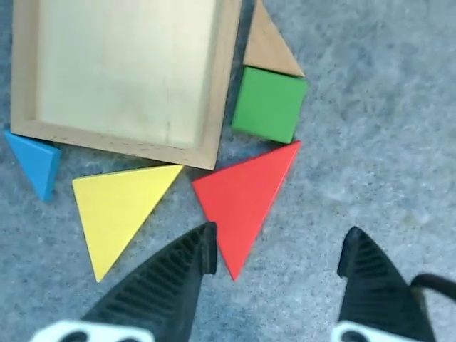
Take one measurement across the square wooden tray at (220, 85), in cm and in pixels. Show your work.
True size ~ 12.2 cm
Opposite edges: (11, 79), (228, 84)
Size in pixels = sqrt((228 - 11)**2 + (84 - 79)**2) = 217 px
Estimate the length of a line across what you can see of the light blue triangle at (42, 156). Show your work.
True size ~ 2.4 cm
Opposite edges: (22, 168), (57, 148)
Size in pixels = sqrt((57 - 22)**2 + (168 - 148)**2) = 40 px
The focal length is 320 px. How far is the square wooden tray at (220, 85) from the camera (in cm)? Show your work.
Depth = focal length * true size / size in pixels = 320 * 12.2 / 217 = 18.0 cm
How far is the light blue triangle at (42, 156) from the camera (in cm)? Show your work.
Depth = focal length * true size / size in pixels = 320 * 2.4 / 40 = 19.2 cm
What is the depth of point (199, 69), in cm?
18.2
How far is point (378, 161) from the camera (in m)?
0.191
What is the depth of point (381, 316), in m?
0.080
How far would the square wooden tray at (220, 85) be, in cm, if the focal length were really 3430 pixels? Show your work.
Depth = focal length * true size / size in pixels = 3430 * 12.2 / 217 = 192.8 cm
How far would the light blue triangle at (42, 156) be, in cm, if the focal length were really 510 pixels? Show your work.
Depth = focal length * true size / size in pixels = 510 * 2.4 / 40 = 30.6 cm
